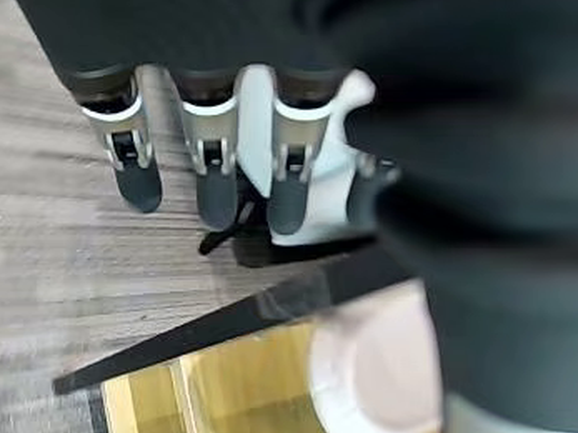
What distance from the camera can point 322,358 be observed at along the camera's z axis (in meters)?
0.256

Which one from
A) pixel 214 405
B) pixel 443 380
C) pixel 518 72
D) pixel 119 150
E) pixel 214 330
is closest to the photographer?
pixel 518 72

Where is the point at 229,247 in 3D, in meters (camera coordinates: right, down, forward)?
(-0.095, 0.050, 0.814)

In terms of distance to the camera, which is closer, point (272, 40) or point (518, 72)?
point (518, 72)

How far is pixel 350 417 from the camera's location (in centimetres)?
24.6

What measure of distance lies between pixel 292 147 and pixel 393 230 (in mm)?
86

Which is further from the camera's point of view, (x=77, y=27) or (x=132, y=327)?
(x=132, y=327)

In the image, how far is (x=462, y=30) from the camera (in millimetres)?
50

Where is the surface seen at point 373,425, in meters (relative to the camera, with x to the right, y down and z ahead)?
(0.044, 0.107, 0.251)

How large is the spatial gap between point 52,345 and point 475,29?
0.663 metres

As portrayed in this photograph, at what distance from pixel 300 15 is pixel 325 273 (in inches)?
7.66

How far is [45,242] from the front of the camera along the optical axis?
2.143 ft

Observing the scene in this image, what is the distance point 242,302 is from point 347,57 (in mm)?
255

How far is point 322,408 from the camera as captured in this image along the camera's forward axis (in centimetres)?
24.8

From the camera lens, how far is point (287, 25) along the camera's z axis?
0.242 ft

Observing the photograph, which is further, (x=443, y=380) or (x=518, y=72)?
(x=443, y=380)

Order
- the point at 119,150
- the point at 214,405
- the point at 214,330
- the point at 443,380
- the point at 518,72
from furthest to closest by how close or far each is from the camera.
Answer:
the point at 214,405 → the point at 214,330 → the point at 119,150 → the point at 443,380 → the point at 518,72

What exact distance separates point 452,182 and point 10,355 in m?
0.647

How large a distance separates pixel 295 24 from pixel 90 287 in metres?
0.656

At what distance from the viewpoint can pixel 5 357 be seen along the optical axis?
1.894ft

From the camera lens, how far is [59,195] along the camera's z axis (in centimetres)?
68.5

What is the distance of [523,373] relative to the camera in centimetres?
6.0

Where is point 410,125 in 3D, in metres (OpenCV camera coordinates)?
(0.013, -0.009, 0.057)
